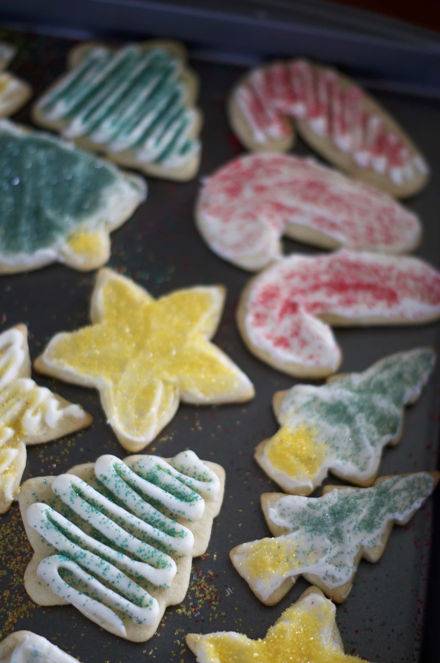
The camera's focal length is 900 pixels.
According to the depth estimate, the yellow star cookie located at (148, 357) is 329 millimetres from the camera.
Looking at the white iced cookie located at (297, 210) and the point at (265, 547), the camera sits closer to the point at (265, 547).
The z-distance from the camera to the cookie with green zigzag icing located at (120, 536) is 290 millimetres.
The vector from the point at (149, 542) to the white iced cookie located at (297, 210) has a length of 159 millimetres.
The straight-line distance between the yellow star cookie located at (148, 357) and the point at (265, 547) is 81 millimetres.
